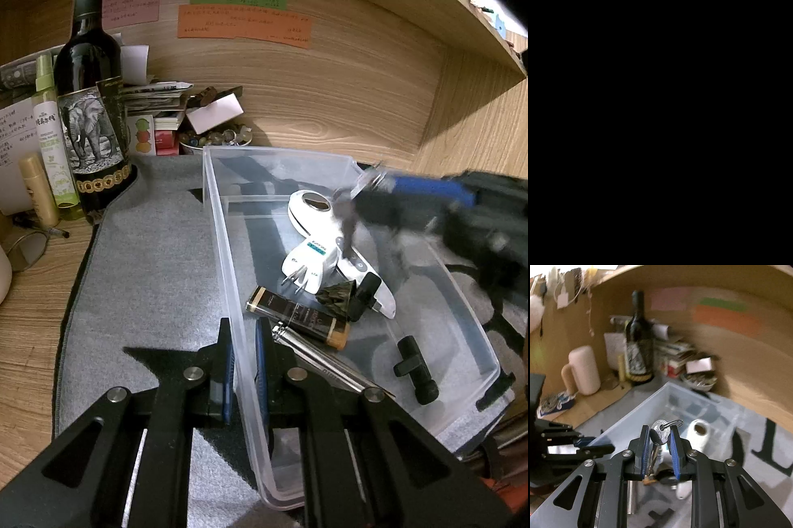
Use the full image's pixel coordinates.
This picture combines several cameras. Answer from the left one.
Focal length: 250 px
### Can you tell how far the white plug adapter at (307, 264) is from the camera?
About 18.7 cm

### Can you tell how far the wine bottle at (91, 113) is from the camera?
About 15.0 cm

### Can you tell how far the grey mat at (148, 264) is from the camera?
About 20.3 cm

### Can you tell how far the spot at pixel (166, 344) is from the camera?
About 15.9 cm

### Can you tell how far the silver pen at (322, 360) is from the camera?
About 15.6 cm

